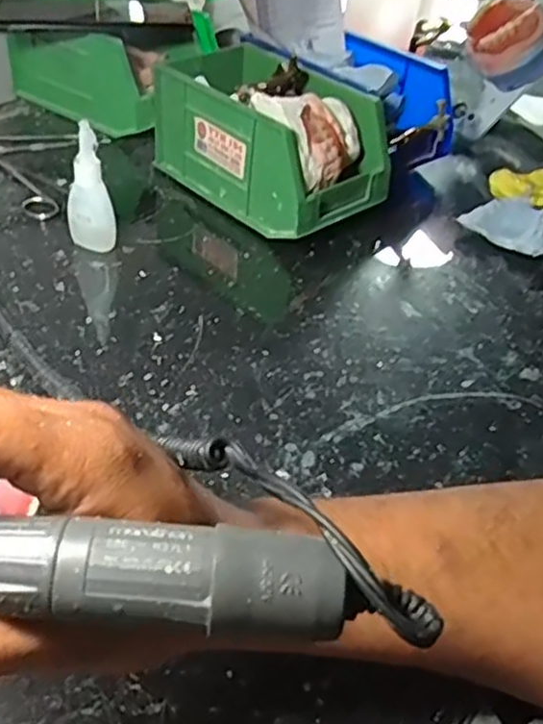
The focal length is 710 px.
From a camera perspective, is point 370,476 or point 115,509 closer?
point 115,509

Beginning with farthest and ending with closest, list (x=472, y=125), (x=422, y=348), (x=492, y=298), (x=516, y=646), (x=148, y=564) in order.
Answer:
(x=472, y=125), (x=492, y=298), (x=422, y=348), (x=516, y=646), (x=148, y=564)

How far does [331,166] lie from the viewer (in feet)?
1.62

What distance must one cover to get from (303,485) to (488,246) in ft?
0.91

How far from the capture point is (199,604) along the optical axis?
0.579 ft

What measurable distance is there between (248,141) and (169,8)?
238 mm

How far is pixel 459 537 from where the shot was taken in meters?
0.26

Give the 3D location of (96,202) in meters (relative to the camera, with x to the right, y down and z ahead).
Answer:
(-0.116, -0.106, 0.466)

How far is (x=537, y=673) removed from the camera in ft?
0.83

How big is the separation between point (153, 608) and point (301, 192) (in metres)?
0.35

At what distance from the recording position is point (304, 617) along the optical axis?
0.18m

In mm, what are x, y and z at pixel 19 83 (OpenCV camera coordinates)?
(-239, -265, 662)

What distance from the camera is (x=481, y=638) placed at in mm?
247

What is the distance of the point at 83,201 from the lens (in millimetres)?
465

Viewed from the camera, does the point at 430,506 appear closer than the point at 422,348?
Yes

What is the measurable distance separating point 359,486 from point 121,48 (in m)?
0.42

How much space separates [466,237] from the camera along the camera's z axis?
545mm

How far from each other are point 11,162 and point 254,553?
0.49 metres

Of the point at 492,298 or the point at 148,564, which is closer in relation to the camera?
the point at 148,564

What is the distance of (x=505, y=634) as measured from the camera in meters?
0.25

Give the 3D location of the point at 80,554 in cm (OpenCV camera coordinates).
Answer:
(-4.8, 4.8, 17.9)

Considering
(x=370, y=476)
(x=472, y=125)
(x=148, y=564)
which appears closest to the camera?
(x=148, y=564)

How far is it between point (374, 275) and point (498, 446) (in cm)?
16.1
